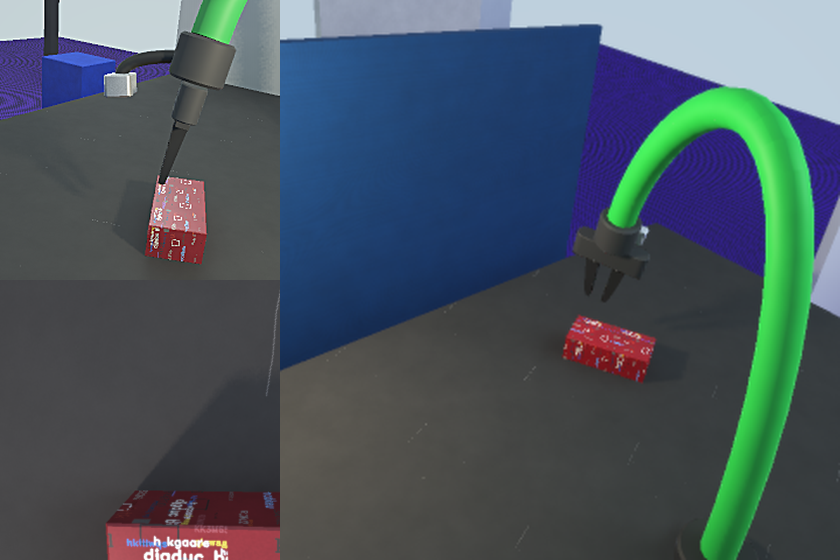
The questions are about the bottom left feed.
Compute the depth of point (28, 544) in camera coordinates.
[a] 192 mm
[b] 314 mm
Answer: [a] 192 mm
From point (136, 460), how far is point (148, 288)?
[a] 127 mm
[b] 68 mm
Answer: [b] 68 mm
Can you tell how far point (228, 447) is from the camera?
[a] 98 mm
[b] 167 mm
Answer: [b] 167 mm
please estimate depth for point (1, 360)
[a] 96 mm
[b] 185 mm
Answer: [b] 185 mm
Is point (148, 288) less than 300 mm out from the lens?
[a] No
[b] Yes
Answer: [b] Yes
